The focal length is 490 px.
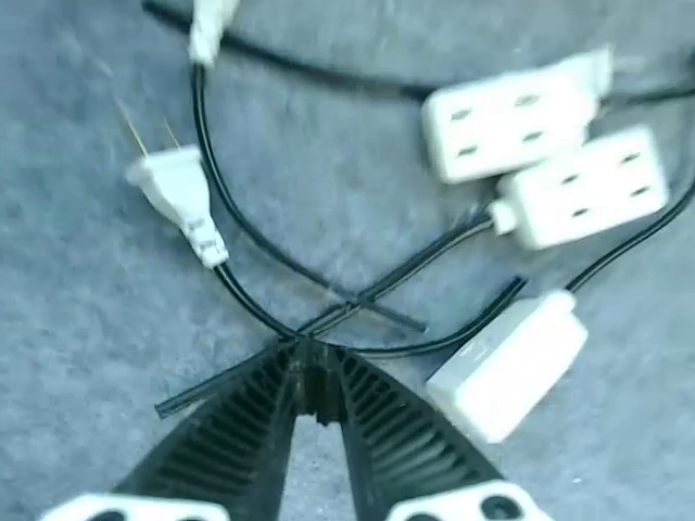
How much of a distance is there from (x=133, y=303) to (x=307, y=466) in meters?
0.081

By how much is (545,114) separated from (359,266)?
0.079 metres

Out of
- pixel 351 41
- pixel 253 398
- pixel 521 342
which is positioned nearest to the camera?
pixel 253 398

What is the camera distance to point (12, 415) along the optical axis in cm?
15.9

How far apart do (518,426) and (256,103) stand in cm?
14.7

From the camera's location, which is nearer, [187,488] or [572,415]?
[187,488]

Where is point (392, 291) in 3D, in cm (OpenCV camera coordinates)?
(1.2, 1.1, 17.4)

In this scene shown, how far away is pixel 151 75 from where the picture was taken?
0.165 metres

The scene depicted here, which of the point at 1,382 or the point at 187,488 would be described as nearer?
the point at 187,488

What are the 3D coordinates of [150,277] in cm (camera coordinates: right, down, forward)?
(-7.0, 0.5, 16.4)

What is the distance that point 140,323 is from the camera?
0.536 ft

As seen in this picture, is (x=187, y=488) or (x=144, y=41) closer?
(x=187, y=488)

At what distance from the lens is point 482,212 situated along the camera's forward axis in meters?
0.176

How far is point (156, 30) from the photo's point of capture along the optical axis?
0.165 meters

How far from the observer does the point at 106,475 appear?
162 mm

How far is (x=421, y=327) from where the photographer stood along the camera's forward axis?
0.173 meters

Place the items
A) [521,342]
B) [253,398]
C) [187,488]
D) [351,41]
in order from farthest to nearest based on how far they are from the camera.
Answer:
[351,41] > [521,342] > [253,398] > [187,488]

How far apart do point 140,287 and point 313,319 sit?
58 millimetres

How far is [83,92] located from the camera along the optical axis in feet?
0.533

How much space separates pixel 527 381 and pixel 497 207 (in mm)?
58

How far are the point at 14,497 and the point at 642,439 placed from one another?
219mm

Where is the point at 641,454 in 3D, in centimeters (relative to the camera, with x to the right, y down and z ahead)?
(10.4, 7.2, 18.2)

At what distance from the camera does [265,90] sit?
0.170 metres
